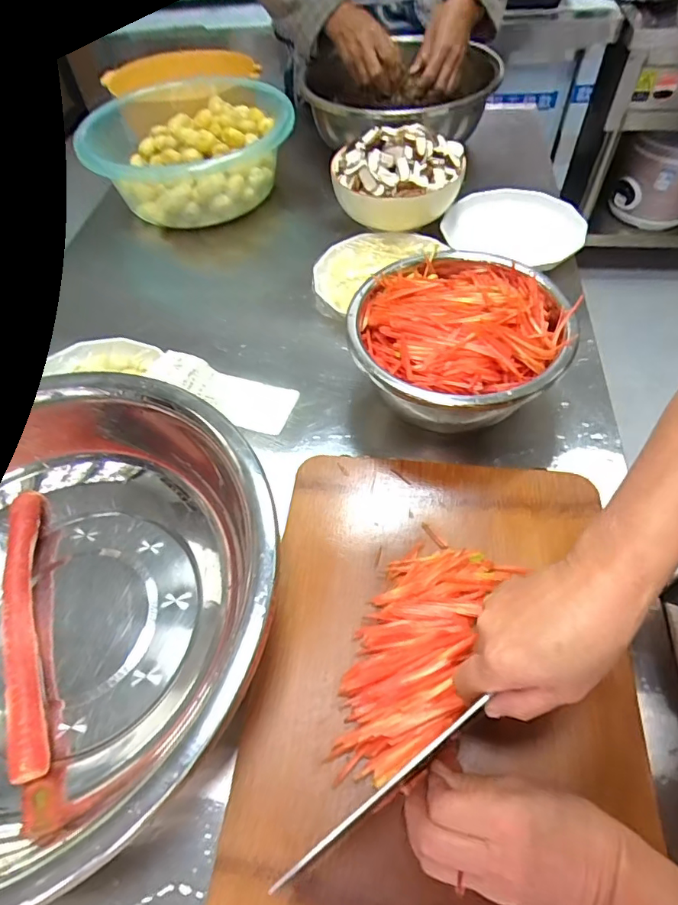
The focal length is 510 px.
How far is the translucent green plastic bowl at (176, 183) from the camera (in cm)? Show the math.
Edge pixels: (73, 149), (295, 120)
True size ~ 38.0 cm
Apparent size = sqrt((295 - 73)**2 + (149 - 120)**2) = 224 px
Depth = focal length * true size / apparent size = 510 * 38.0 / 224 = 86.5 cm
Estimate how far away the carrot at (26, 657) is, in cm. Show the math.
Edge pixels: (20, 493), (28, 784)
True size ~ 25.7 cm
Apparent size = sqrt((28 - 20)**2 + (784 - 493)**2) = 291 px
Depth = focal length * true size / apparent size = 510 * 25.7 / 291 = 45.0 cm
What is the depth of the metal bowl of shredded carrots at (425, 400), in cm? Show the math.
Edge pixels: (346, 335), (579, 335)
True size ~ 25.1 cm
Apparent size = 579 - 346 = 233 px
Depth = focal length * true size / apparent size = 510 * 25.1 / 233 = 54.9 cm
